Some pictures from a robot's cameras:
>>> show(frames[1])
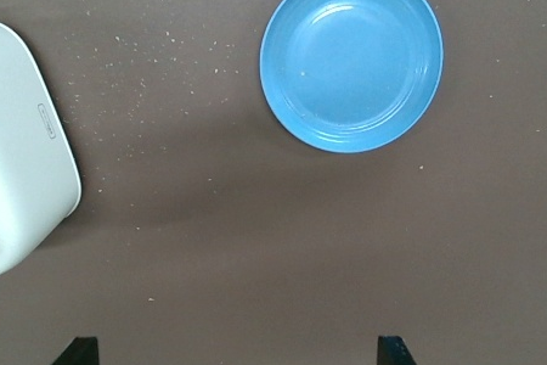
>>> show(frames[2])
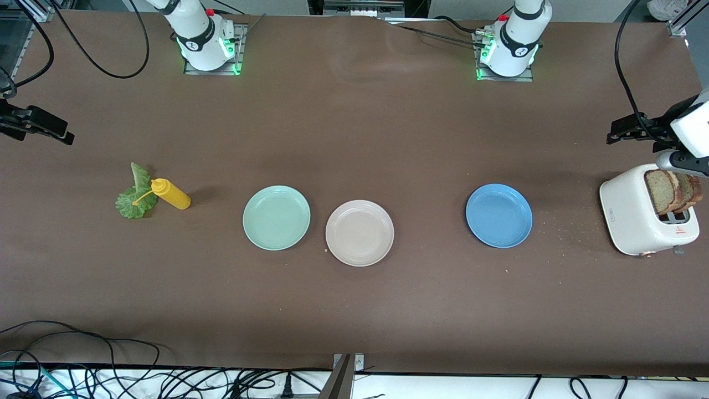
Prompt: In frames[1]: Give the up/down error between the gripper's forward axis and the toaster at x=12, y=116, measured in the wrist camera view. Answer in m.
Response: Up 0.086 meters.

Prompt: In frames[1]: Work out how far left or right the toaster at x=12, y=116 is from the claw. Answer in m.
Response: Left 0.225 meters.

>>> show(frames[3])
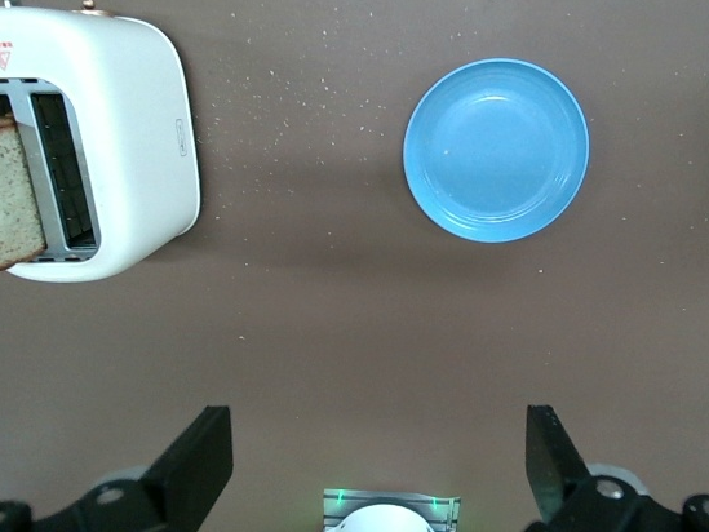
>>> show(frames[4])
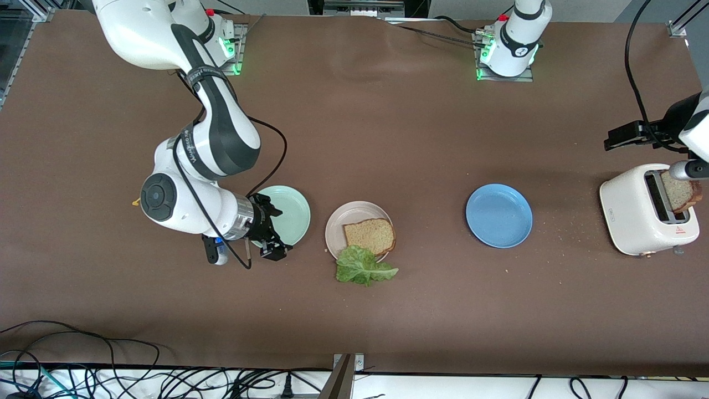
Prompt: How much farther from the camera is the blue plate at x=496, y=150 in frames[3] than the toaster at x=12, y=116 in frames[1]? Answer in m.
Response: 0.124 meters.

